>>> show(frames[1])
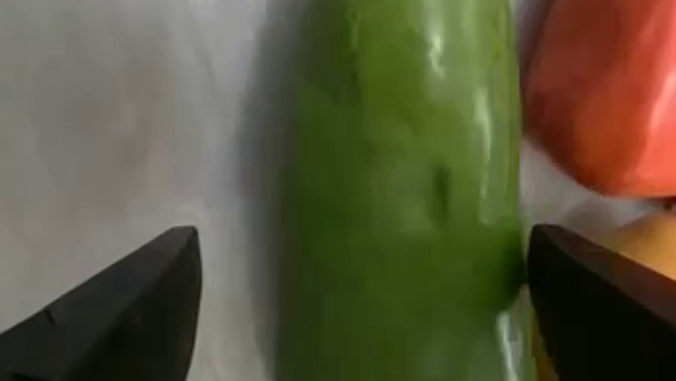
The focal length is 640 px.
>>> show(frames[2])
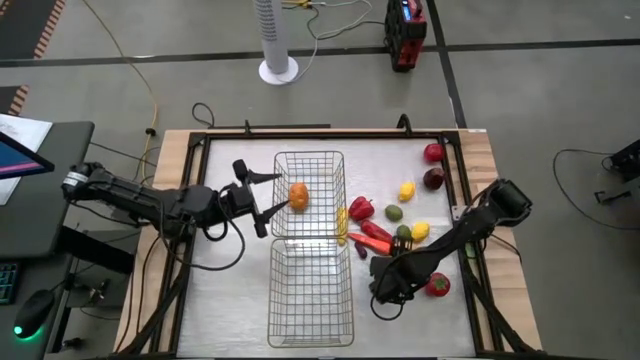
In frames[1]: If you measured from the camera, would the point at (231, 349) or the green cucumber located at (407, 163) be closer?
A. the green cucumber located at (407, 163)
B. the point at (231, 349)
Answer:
A.
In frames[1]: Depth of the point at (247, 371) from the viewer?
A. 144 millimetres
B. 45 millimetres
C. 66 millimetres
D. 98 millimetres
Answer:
A.
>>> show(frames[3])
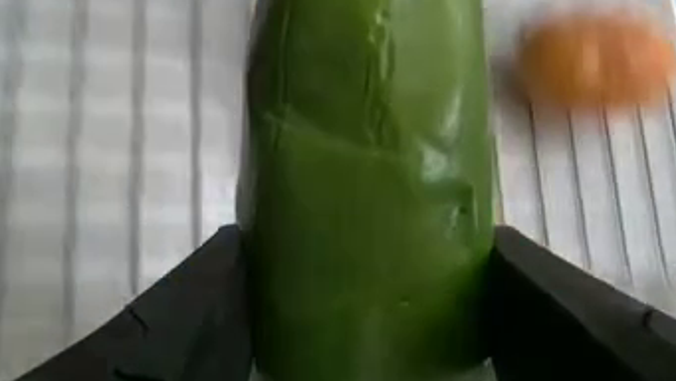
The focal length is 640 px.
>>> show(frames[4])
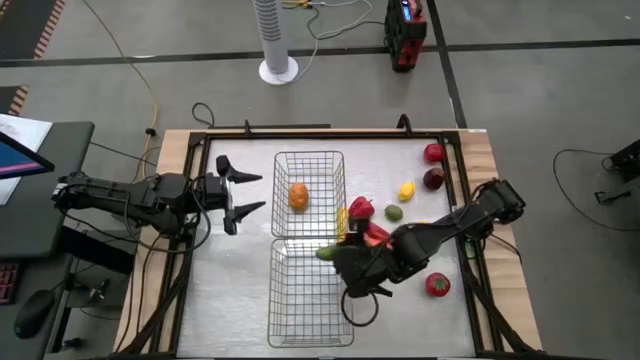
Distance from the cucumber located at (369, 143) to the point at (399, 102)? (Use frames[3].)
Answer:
7 millimetres
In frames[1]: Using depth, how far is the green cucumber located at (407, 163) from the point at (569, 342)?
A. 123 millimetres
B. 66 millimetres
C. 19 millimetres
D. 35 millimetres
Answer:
D.
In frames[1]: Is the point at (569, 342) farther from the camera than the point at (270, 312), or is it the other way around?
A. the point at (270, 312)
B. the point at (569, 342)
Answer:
A.
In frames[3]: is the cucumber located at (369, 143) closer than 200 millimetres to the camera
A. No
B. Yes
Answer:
B.
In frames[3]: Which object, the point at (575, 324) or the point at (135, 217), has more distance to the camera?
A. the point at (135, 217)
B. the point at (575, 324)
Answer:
A.
